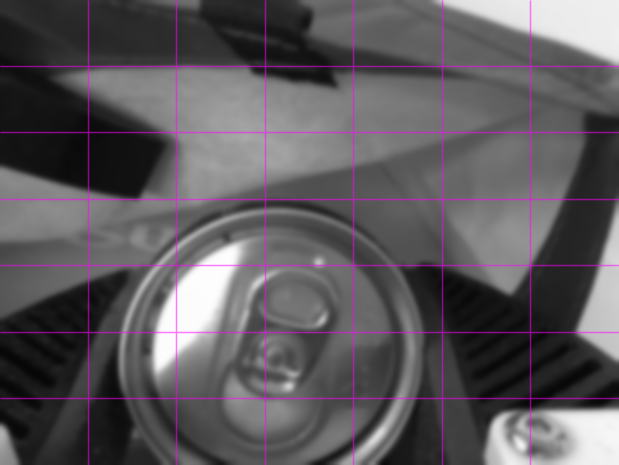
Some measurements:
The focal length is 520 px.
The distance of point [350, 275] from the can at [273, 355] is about 0.8in.
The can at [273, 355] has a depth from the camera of 3.6in.
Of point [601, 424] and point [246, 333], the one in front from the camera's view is point [601, 424].
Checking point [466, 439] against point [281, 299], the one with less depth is point [466, 439].
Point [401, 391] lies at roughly 3.7in from the camera.
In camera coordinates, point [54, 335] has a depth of 3.6in.
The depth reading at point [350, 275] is 3.7in.
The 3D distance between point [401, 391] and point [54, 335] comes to 2.5in.
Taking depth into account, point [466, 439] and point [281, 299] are 1.5in apart.
